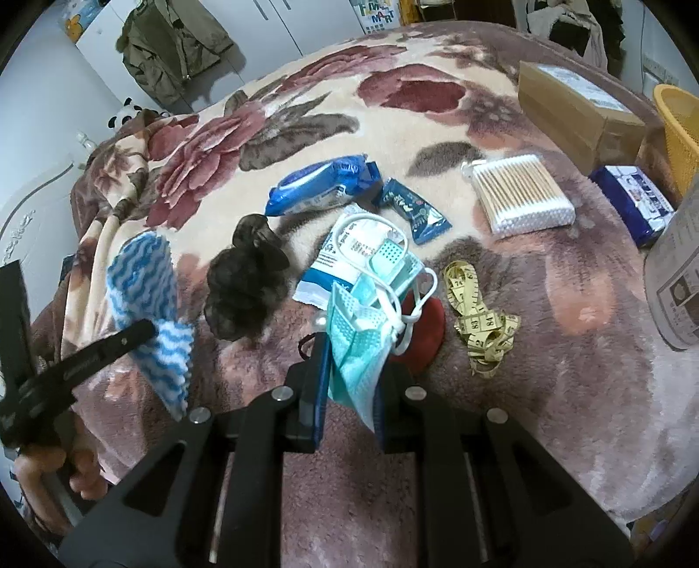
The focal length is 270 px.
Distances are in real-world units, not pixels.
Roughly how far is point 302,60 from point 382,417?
45.13 inches

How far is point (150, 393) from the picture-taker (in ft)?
0.802

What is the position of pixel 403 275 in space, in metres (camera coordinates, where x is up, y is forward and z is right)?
(0.001, 0.104, 0.023)

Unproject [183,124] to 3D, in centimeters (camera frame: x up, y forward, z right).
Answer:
(63.5, 82.8, -66.5)

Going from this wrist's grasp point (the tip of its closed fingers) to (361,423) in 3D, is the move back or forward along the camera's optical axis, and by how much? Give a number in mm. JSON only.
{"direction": "forward", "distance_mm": 41}

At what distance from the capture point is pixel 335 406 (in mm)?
183

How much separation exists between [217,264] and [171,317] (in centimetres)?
8.7

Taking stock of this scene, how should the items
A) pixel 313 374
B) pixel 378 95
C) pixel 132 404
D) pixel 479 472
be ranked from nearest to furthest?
pixel 479 472 → pixel 313 374 → pixel 132 404 → pixel 378 95

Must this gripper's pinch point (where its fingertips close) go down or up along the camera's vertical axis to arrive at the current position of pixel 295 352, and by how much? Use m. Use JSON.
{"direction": "down", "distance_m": 0.026}

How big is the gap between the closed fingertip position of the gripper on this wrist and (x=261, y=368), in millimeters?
130

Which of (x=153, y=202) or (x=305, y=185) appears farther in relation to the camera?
(x=153, y=202)

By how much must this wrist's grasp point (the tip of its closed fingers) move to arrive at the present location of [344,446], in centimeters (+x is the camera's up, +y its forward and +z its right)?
(-8.2, 3.4, -0.2)

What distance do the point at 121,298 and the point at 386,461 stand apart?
0.818 ft

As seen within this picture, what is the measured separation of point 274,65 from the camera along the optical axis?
45.66 inches

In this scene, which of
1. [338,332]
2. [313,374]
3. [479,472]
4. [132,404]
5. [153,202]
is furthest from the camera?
[153,202]

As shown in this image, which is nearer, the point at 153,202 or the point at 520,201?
the point at 520,201

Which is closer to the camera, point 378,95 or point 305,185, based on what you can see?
point 305,185

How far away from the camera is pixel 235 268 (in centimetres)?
21.4

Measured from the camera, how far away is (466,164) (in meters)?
0.234

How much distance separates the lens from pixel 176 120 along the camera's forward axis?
0.859 metres

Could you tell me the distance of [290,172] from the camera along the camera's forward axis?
358 mm

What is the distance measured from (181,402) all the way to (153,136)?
114.7 cm

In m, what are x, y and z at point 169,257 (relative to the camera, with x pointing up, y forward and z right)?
(0.023, 0.244, -0.188)

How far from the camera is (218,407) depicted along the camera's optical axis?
0.218 meters

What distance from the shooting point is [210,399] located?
22.4 cm

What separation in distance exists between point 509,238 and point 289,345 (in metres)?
0.202

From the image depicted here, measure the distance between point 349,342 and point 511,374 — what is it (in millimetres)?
120
